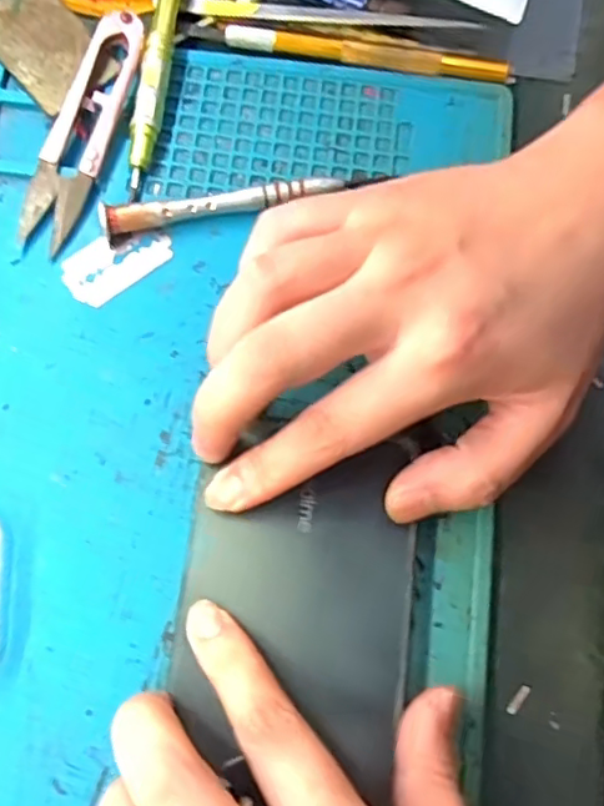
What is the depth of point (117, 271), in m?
0.267
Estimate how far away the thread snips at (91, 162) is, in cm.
27.4
